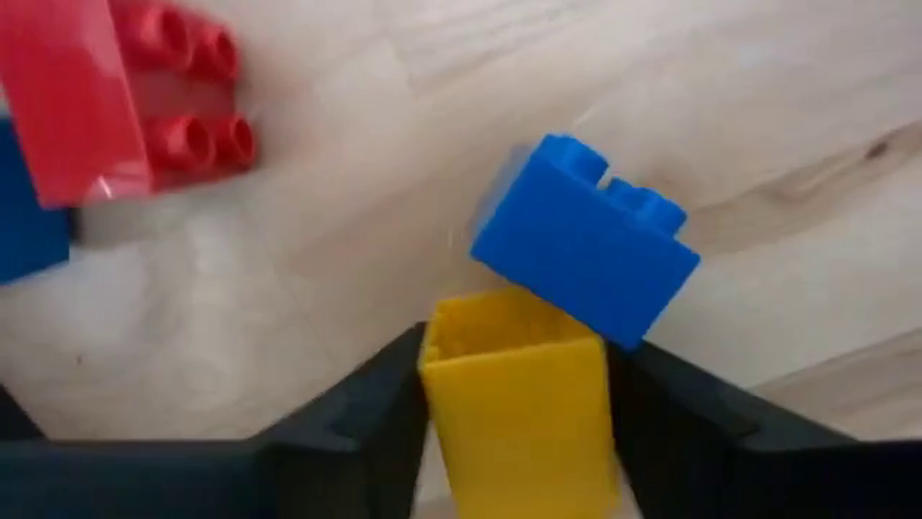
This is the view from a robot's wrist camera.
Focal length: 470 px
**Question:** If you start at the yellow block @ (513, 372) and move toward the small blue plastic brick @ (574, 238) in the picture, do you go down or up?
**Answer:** Up.

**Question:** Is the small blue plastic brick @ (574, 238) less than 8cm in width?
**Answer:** Yes.

